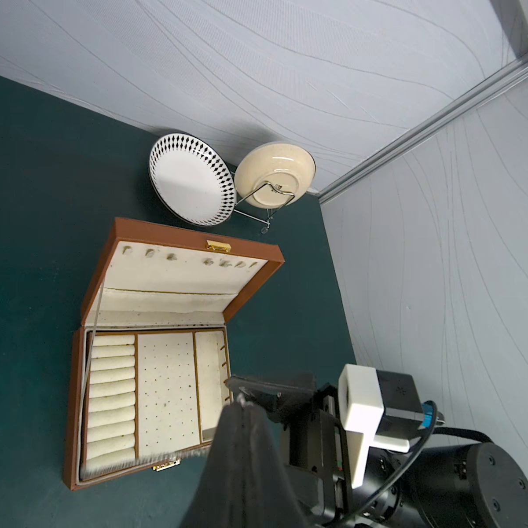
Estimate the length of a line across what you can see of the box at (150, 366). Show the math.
Physical size ~ 29.3 cm
Edges: (107, 479), (201, 233)
Size in the image = sqrt((201 - 107)**2 + (479 - 233)**2) = 263 px
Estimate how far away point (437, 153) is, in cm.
73.9
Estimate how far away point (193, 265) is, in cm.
38.9
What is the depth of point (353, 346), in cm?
86.0
